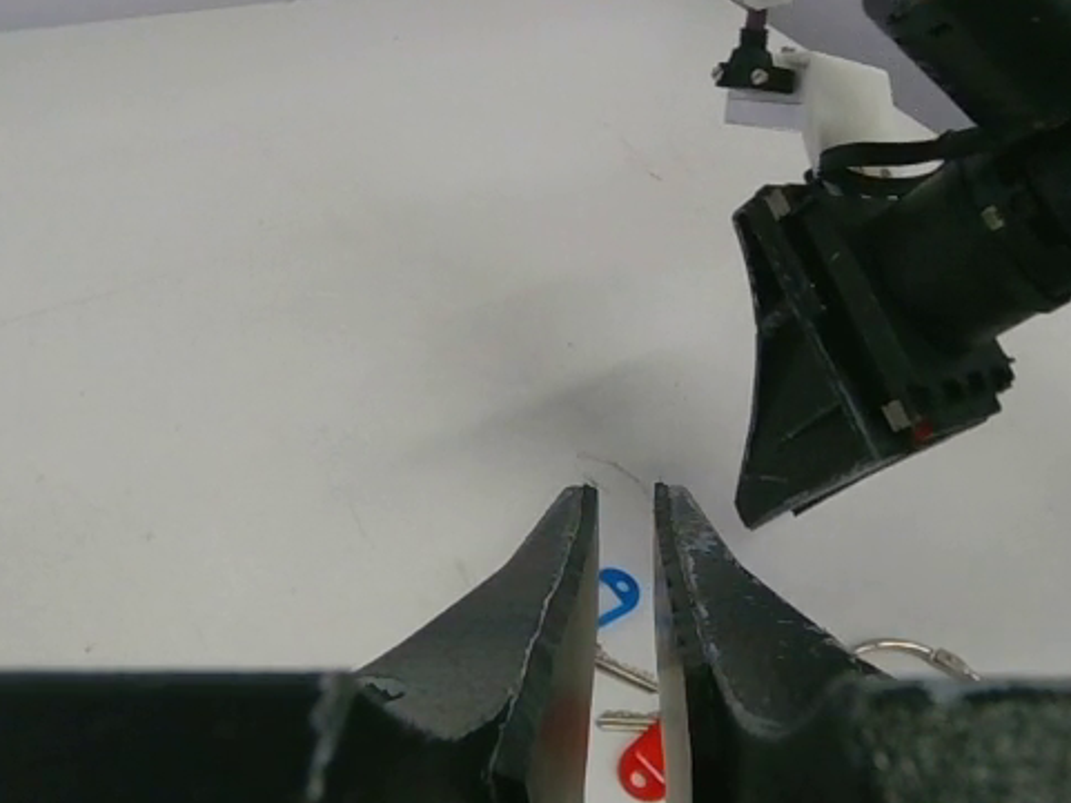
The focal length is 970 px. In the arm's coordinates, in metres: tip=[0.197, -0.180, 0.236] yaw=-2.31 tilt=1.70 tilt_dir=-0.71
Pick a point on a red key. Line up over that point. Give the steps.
Red key: at (640, 766)
Where the gripper would land: below the picture
Gap right in the picture ≈ 0.055 m
Gap up in the picture ≈ 0.068 m
Picture right, in the arm's axes = (cos(yaw), sin(yaw)) = (cos(-2.31), sin(-2.31)) = (-0.674, -0.739)
Picture up, in the arm's axes = (-sin(yaw), cos(yaw)) = (0.739, -0.674)
Move = gap right × picture right + gap up × picture up = 0.055 × (-0.674, -0.739) + 0.068 × (0.739, -0.674) = (0.013, -0.086) m
New position = tip + move = (0.197, -0.180) + (0.013, -0.086) = (0.210, -0.266) m
Distance to move = √(0.013² + (-0.086)²) = 0.087 m
Lined up already (within 0.02 m)? 0.087 ≥ 0.02, so no
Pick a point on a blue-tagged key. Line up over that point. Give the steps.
Blue-tagged key: at (626, 583)
Where the gripper would land: below the picture
Gap right in the picture ≈ 0.048 m
Gap up in the picture ≈ 0.146 m
Picture right, in the arm's axes = (cos(yaw), sin(yaw)) = (cos(-2.31), sin(-2.31)) = (-0.674, -0.739)
Picture up, in the arm's axes = (-sin(yaw), cos(yaw)) = (0.739, -0.674)
Move = gap right × picture right + gap up × picture up = 0.048 × (-0.674, -0.739) + 0.146 × (0.739, -0.674) = (0.076, -0.134) m
New position = tip + move = (0.197, -0.180) + (0.076, -0.134) = (0.273, -0.314) m
Distance to move = √(0.076² + (-0.134)²) = 0.154 m
Lined up already (within 0.02 m)? 0.154 ≥ 0.02, so no
